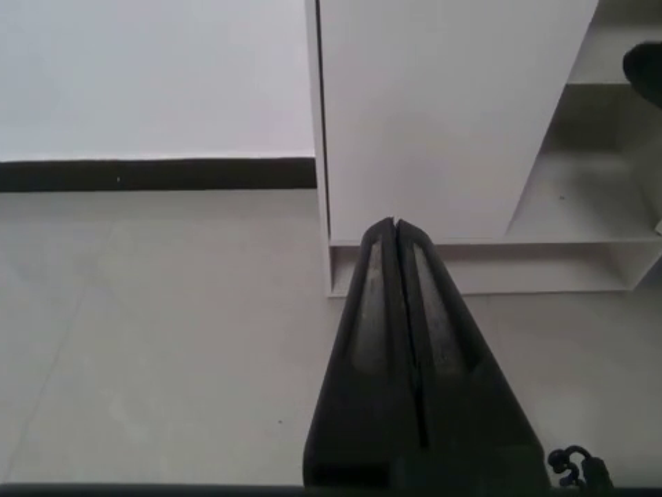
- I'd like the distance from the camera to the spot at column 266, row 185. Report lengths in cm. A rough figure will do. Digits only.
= 90
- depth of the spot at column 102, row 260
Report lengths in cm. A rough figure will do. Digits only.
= 82
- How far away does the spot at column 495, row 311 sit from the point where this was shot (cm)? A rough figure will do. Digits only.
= 75
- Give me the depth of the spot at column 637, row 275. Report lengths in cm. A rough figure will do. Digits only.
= 74
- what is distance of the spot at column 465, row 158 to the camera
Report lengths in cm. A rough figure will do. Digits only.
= 53
